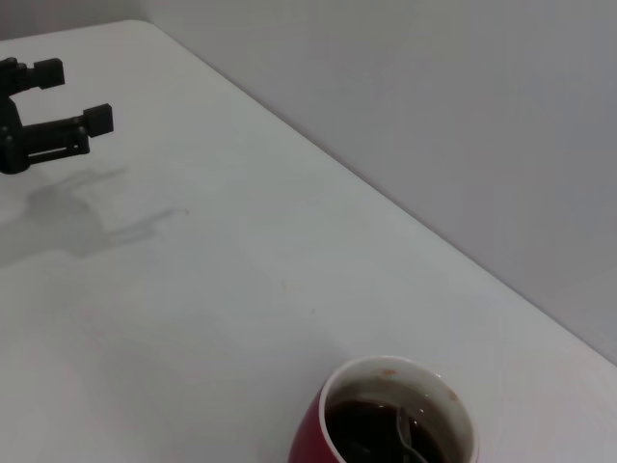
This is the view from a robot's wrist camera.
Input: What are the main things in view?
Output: A red cup, a black gripper, a white tabletop and a grey wall
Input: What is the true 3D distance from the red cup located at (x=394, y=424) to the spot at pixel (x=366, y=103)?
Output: Roughly 30 centimetres.
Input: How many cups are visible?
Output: One
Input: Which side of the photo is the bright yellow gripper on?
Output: The left, but it's black, not yellow
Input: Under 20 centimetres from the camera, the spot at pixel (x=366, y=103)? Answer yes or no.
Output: No
